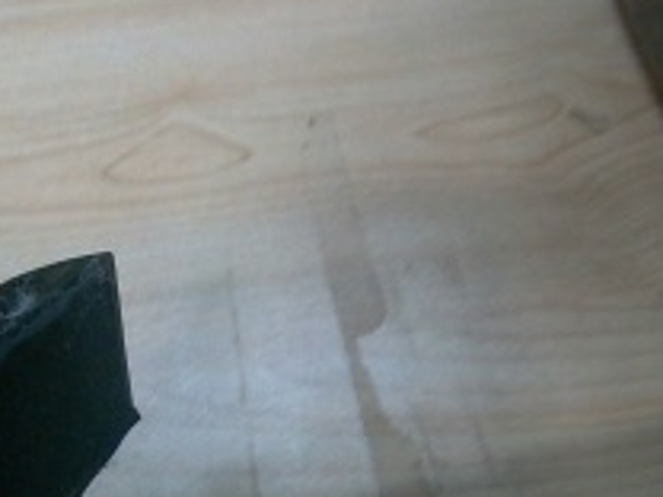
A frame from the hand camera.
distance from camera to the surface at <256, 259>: 14.5 cm.
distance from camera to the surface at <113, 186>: 15.5 cm.
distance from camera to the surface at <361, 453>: 12.3 cm.
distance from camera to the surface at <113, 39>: 17.8 cm.
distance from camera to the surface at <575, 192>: 14.9 cm.
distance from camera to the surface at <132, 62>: 17.4 cm.
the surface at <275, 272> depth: 14.3 cm.
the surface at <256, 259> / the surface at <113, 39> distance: 7.4 cm.
